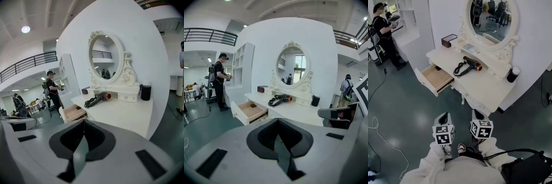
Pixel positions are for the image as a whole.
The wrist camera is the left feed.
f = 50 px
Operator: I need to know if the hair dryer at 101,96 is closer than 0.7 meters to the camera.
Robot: Yes.
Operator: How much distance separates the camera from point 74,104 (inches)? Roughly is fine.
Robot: 30 inches.
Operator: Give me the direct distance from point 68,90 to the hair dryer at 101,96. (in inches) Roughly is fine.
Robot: 68 inches.
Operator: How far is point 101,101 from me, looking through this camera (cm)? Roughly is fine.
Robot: 55 centimeters.
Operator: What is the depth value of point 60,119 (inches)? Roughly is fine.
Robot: 58 inches.
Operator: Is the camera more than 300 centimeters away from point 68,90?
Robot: No.
